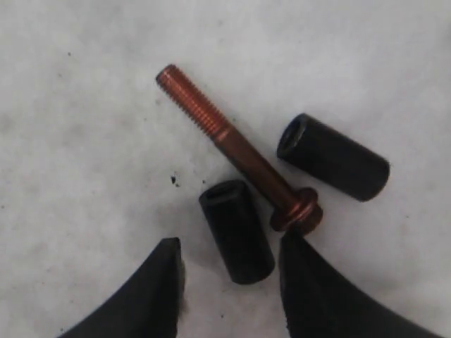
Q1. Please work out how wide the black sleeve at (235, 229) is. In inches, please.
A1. 0.6in

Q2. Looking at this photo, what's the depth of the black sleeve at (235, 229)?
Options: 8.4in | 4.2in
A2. 4.2in

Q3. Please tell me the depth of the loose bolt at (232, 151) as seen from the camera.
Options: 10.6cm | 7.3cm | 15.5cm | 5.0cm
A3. 10.6cm

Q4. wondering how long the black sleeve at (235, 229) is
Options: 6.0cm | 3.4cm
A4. 3.4cm

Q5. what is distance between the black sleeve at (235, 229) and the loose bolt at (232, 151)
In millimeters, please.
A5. 24mm

